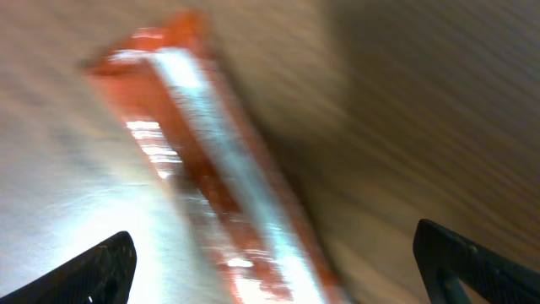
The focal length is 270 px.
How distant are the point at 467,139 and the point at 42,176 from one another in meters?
0.211

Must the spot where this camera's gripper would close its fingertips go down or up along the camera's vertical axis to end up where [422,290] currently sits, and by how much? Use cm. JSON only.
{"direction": "down", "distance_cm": 4.1}

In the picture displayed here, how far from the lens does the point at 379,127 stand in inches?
5.49

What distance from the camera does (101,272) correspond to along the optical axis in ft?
0.248

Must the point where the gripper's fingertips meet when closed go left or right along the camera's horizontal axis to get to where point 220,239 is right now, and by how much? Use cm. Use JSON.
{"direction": "left", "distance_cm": 2.3}

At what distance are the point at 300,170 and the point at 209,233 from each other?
0.054 m

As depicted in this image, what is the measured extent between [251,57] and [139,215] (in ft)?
0.301

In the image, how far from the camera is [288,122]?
0.440 feet

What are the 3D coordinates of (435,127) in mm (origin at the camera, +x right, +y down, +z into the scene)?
(88, -12, 143)

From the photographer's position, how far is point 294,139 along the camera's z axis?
13.5cm

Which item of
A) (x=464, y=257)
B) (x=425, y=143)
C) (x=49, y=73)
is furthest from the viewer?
(x=425, y=143)

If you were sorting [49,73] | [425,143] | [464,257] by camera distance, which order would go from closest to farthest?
[464,257]
[49,73]
[425,143]

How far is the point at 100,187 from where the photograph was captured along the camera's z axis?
0.127 metres

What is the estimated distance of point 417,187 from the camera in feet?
0.470

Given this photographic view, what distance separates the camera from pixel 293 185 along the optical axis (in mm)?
136

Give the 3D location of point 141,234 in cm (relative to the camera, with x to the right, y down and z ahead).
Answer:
(-6.0, 4.0, 12.9)

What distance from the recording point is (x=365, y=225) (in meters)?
0.141

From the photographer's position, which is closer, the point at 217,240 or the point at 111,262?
the point at 111,262

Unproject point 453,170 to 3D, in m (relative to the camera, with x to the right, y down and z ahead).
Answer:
(0.099, 0.010, 0.145)

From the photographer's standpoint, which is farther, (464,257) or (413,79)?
(413,79)

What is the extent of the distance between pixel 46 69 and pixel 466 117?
20.6 cm

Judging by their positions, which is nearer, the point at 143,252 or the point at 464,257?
the point at 464,257

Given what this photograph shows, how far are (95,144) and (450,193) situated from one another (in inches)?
7.11

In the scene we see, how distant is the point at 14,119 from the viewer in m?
0.121

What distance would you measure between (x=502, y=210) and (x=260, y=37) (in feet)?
0.525

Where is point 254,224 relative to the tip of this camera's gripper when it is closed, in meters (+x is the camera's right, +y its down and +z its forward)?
(-0.006, 0.001, 0.040)

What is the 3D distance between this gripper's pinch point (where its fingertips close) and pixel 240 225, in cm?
4.1
